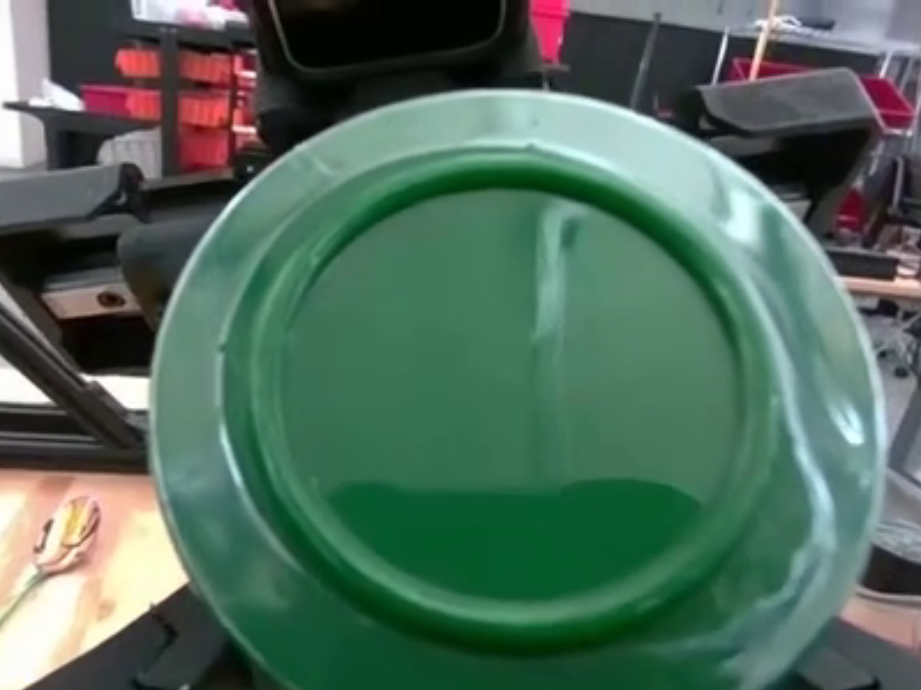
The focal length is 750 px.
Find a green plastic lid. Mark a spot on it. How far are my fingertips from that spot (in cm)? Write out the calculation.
Where the fingertips would meet: at (452, 546), depth ~ 10.9 cm
Green plastic lid: at (518, 418), depth ~ 6.2 cm
Forward = object depth - fingertip depth = 6.2 - 10.9 = -4.7 cm
Right of the fingertips ~ 0.1 cm
Down from the fingertips ~ -1.9 cm
Distance = sqrt(forward**2 + right**2 + down**2) = sqrt((-4.7)**2 + 0.1**2 + (-1.9)**2) = 5.1 cm
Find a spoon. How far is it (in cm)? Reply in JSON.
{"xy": [70, 529], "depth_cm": 48.1}
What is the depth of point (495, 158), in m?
0.065
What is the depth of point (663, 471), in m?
0.060
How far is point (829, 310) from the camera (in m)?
0.065
